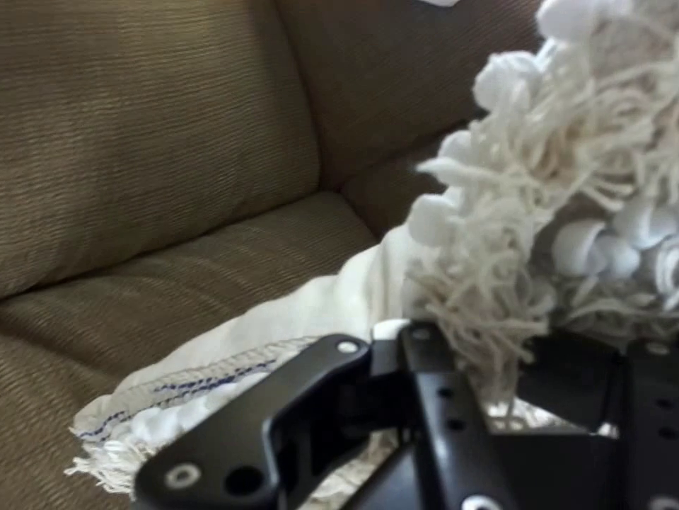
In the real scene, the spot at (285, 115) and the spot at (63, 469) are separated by 31.5 centimetres, point to point.
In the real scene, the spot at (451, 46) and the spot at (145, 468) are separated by 44.8 centimetres, point to point.
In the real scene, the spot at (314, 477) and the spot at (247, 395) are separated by 2.4 centimetres, point to point.
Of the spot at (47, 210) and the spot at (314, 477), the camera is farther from the spot at (47, 210).
